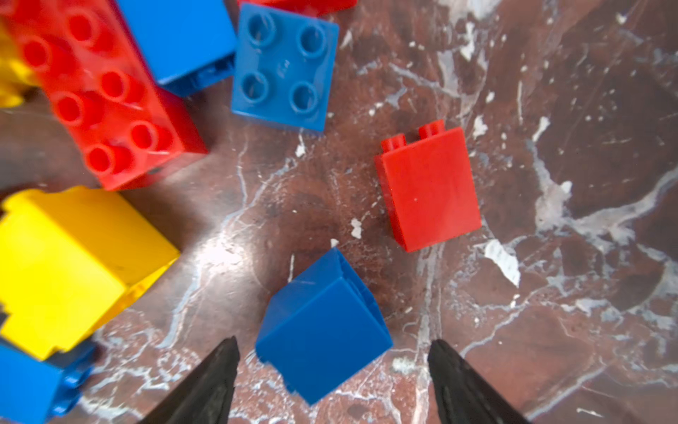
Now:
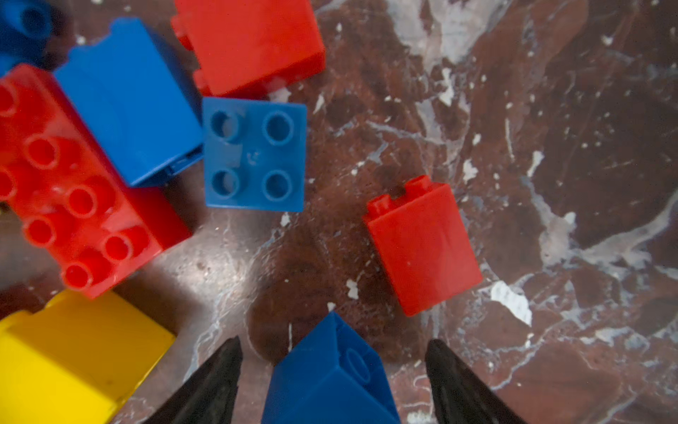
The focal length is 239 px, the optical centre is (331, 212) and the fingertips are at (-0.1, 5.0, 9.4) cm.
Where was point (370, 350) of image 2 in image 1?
[366, 289]
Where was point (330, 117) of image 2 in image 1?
[355, 54]
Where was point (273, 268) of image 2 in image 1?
[283, 197]
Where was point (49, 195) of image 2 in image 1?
[82, 72]
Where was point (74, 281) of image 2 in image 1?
[96, 164]
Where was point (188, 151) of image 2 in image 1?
[218, 58]
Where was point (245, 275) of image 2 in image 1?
[255, 200]
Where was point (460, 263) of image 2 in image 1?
[463, 205]
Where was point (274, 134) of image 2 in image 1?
[307, 46]
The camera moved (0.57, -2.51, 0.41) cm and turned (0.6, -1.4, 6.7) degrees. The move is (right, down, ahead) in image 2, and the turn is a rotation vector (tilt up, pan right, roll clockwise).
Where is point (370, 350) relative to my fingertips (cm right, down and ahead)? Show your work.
Match in image 1: (366, 289)
Lens distortion: small
Corrected for the turn = (366, 289) rotated by (-0.6, 1.4, -6.7) degrees = (381, 287)
Parallax in y = 287 - 350 = -63 px
Pixels from centre = 287 - 212 = 75 px
Depth = (focal length * move down - pixels from centre * move ahead) / parallax = (239 * (-2.51) - 75 * 0.41) / (-63) = (-599.89 - 30.75) / (-63) = -630.64 / (-63) = 10.0 cm
Right of the camera ~ 1.6 cm
Down from the camera ~ 5.4 cm
Offset = (right, down, depth) - fingertips = (1.6, 5.4, 10.0) - (-0.1, 5.0, 9.4) = (1.7, 0.4, 0.6) cm
Between the fingers? yes
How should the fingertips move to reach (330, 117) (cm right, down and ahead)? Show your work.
Match in image 1: (355, 54)
Lens distortion: small
Corrected for the turn = (355, 54) rotated by (-0.6, 1.4, -6.7) degrees = (342, 55)
Parallax in y = 55 - 117 = -62 px
Pixels from centre = 55 - 212 = -157 px
Depth = (focal length * move down - pixels from centre * move ahead) / parallax = (239 * (-2.51) - (-157) * 0.41) / (-62) = (-599.89 - (-64.37)) / (-62) = -535.52 / (-62) = 8.6 cm
Right of the camera ~ 0.0 cm
Down from the camera ~ -3.2 cm
Offset = (right, down, depth) - fingertips = (0.0, -3.2, 8.6) - (-0.1, 5.0, 9.4) = (0.1, -8.2, -0.8) cm
Between the fingers? no
